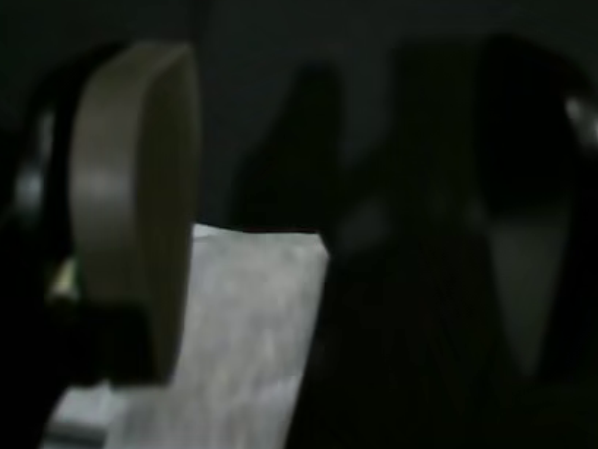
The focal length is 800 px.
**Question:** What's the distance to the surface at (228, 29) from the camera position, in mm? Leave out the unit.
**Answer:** 264

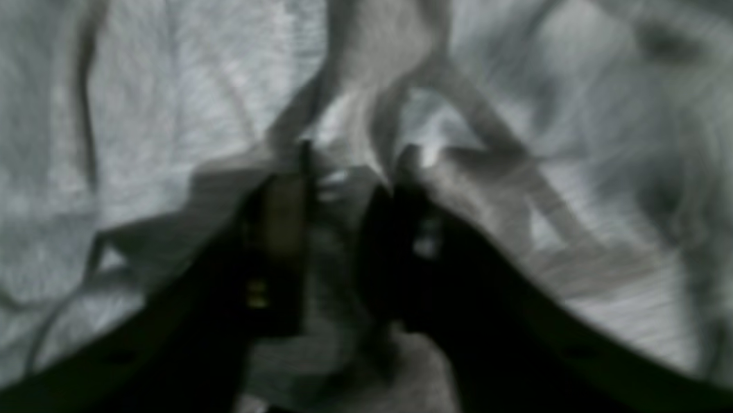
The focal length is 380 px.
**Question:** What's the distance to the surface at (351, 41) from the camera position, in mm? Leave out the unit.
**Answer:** 103

